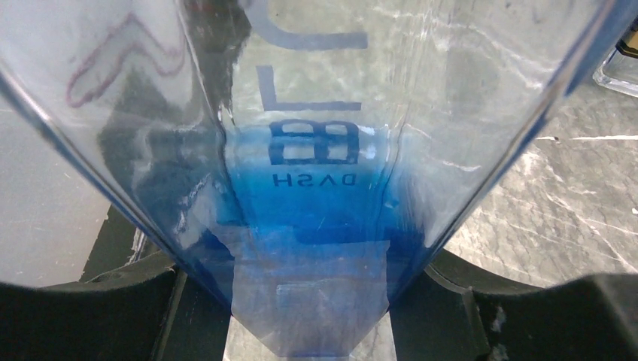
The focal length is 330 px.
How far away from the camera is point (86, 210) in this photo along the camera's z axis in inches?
13.70

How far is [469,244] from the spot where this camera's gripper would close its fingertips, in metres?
0.175

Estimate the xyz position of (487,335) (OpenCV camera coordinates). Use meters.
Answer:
(0.028, 0.026, 0.055)

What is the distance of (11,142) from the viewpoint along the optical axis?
1.380 ft

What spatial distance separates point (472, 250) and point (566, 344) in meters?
0.247

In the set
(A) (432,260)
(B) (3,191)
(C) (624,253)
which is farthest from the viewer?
(B) (3,191)

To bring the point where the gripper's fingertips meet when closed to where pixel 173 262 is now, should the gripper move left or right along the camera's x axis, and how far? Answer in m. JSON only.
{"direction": "left", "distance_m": 0.034}

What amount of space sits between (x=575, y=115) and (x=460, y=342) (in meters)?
0.332

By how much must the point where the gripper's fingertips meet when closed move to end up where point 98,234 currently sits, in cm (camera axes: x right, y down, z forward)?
(-22.5, 3.8, 18.1)

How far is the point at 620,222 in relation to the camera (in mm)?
255

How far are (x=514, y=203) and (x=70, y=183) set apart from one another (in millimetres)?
464

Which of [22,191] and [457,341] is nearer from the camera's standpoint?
[457,341]

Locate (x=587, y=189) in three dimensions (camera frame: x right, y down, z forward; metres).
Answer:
(0.220, 0.009, 0.270)

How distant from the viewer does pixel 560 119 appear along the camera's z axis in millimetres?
303

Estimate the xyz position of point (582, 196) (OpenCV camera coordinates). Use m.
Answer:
(0.214, 0.015, 0.269)

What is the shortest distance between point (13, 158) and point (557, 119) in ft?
2.032

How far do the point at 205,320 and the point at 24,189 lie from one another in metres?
0.425

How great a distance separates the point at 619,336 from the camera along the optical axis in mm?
32

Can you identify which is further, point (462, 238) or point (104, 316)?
point (462, 238)

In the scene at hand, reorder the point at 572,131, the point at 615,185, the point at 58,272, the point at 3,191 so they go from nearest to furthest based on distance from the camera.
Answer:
the point at 615,185
the point at 572,131
the point at 58,272
the point at 3,191

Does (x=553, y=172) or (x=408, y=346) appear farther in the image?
(x=553, y=172)

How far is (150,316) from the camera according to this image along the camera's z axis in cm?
6.9

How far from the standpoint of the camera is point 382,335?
24.8 cm

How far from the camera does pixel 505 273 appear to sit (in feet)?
0.829

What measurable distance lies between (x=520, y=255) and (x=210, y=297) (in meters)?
0.247

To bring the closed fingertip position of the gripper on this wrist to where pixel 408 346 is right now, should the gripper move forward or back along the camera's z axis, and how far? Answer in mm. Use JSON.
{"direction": "back", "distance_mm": 52}

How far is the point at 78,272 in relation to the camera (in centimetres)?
31.5
